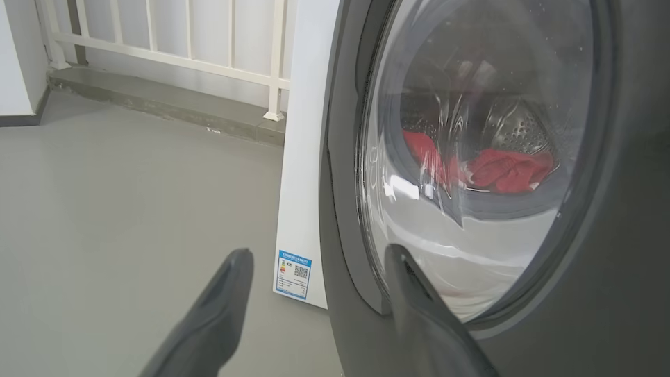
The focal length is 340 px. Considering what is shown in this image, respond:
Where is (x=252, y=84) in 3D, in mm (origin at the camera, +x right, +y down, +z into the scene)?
(-321, -403, 1325)

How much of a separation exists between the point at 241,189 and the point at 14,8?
97.4cm

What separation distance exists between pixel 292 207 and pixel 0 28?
1.206 meters

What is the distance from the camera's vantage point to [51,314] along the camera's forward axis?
21.91 inches

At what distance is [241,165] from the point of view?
1122 millimetres

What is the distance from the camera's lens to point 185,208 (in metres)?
0.876

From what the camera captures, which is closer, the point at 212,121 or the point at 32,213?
the point at 32,213

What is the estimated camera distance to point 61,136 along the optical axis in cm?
112.7

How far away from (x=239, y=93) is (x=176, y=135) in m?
0.296

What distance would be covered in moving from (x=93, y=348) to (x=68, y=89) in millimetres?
1339

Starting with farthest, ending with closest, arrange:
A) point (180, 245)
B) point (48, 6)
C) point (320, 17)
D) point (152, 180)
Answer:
point (48, 6) > point (152, 180) > point (180, 245) > point (320, 17)

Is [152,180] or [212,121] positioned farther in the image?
[212,121]

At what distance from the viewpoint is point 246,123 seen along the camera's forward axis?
4.089ft

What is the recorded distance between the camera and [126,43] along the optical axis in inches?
50.77

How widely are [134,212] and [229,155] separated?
402mm

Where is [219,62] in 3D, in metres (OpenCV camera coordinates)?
(-0.420, -0.456, 1.238)

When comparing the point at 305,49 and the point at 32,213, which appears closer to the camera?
the point at 305,49

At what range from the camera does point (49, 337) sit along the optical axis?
1.711 ft

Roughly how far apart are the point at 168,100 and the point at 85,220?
67.8cm

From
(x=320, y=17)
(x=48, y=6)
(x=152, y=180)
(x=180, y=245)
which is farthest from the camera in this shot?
(x=48, y=6)

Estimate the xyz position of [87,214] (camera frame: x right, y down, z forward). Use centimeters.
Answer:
(-59.8, 6.4, 80.1)

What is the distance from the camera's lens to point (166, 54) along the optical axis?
126.4 cm

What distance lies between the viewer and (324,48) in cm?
43.0
